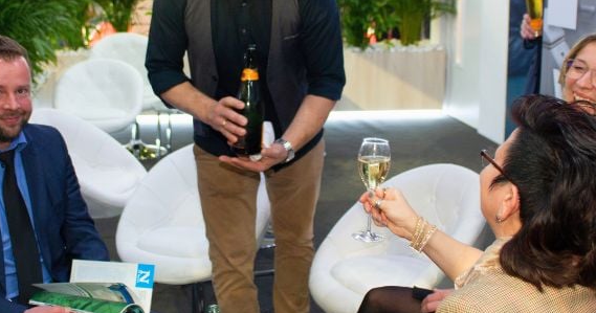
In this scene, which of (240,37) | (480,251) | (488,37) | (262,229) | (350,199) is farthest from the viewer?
(488,37)

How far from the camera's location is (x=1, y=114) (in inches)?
106

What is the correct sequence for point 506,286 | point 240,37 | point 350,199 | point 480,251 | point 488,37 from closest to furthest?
point 506,286 < point 480,251 < point 240,37 < point 350,199 < point 488,37

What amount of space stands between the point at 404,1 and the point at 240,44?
6.54m

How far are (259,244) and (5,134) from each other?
5.88 ft

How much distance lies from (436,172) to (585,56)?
1.13 m

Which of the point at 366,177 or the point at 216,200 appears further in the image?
the point at 216,200

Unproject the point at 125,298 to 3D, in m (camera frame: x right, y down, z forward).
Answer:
(-0.49, 0.40, 2.49)

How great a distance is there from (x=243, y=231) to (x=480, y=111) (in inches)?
237

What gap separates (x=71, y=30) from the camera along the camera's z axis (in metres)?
6.13

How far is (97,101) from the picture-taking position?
21.6 ft

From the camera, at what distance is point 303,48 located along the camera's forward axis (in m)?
3.18

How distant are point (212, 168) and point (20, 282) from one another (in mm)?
820

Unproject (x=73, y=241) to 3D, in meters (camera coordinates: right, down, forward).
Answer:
(-0.75, 0.28, 2.94)

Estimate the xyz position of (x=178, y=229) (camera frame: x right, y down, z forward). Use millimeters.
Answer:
(-530, 324, 3908)

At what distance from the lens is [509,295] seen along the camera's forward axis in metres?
1.62

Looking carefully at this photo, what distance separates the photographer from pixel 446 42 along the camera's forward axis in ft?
32.1

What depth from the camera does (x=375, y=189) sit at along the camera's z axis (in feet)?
8.18

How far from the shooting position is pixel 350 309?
10.7 feet

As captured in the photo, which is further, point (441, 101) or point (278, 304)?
point (441, 101)

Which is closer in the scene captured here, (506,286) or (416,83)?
(506,286)

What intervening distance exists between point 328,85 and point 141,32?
6657 millimetres

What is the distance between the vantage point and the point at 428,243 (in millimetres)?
2488
